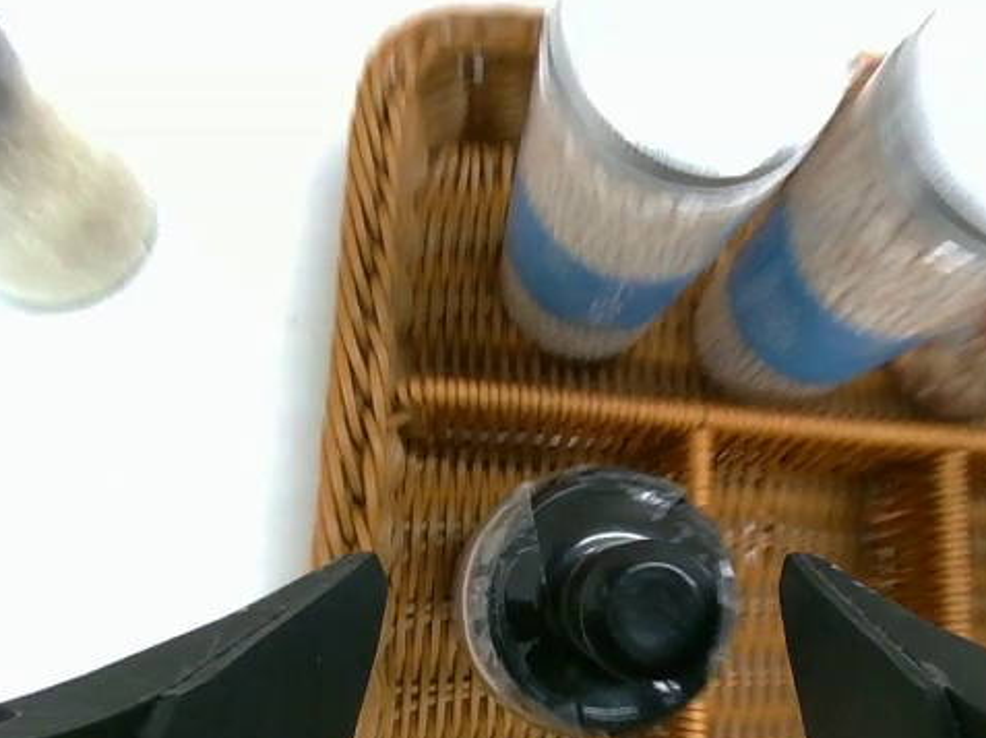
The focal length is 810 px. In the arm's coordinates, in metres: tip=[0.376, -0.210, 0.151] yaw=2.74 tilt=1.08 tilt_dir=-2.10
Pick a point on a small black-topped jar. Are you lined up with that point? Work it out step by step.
Small black-topped jar: at (594, 583)
Going straight down, the gripper lands at: (579, 572)
Gap right in the picture: about 0.001 m
Gap up in the picture: about -0.003 m
Picture right, in the arm's axes = (cos(yaw), sin(yaw)) = (cos(2.74), sin(2.74)) = (-0.920, 0.391)
Picture up, in the arm's axes = (-sin(yaw), cos(yaw)) = (-0.391, -0.920)
Move = gap right * picture right + gap up * picture up = 0.001 * (-0.920, 0.391) + (-0.003) * (-0.391, -0.920) = (0.000, 0.003) m
New position = tip + move = (0.376, -0.210) + (0.000, 0.003) = (0.376, -0.207) m
Distance to move = sqrt(0.000^2 + 0.003^2) = 0.003 m
Lined up (within 0.02 m)? 0.003 < 0.02, so yes
